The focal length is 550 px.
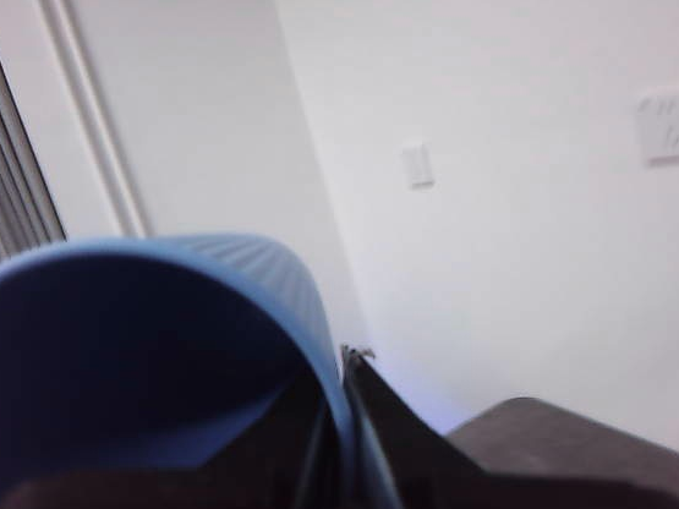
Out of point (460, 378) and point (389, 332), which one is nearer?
point (460, 378)

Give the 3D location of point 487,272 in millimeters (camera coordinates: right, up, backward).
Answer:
(295, -35, -1097)

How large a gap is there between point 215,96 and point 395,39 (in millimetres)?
460

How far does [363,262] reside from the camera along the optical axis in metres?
1.504

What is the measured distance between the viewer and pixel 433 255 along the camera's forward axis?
3.969 feet

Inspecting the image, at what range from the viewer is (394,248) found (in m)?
1.343

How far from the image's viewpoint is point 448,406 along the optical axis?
4.498 ft

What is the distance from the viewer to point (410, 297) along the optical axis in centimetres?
135.8

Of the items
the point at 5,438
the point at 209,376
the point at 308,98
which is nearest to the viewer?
the point at 5,438

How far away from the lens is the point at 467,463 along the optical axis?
8.5cm

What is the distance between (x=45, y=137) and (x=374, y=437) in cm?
145.2

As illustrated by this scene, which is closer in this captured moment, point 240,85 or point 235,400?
point 235,400

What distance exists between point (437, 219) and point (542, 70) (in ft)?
1.287

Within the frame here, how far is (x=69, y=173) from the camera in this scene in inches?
52.13

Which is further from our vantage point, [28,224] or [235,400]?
[28,224]

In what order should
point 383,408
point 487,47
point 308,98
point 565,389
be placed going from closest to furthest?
point 383,408 < point 487,47 < point 565,389 < point 308,98

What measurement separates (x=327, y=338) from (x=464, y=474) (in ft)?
0.146

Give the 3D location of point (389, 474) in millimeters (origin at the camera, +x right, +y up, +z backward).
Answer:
(7, -32, -79)

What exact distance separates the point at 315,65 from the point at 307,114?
169 mm

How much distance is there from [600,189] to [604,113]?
11.4cm

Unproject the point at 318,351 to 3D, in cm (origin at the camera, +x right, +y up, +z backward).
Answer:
(-0.4, -1.8, -10.1)

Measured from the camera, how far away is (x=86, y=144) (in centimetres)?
124.0

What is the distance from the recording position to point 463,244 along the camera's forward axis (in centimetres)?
112.4
